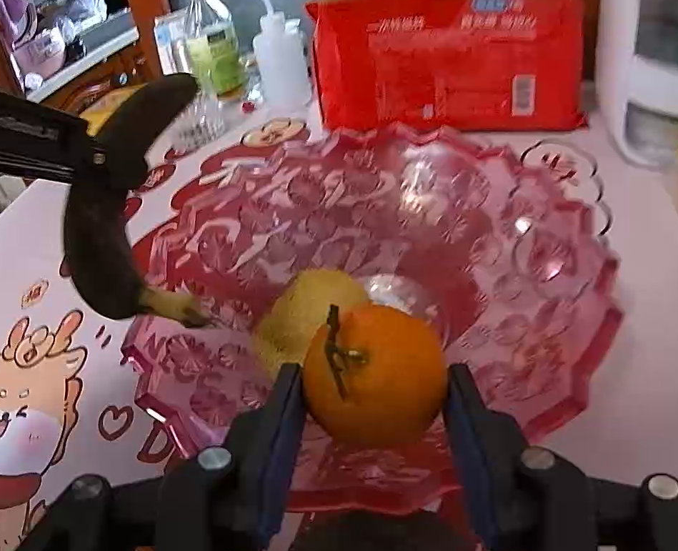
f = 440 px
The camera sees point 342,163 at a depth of 33.0cm.
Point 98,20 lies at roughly 130.9cm from the camera.
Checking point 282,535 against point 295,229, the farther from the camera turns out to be point 295,229.
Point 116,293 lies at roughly 17.2cm from the camera.
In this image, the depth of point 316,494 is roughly 14.9cm.
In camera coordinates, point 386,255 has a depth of 32.3cm.
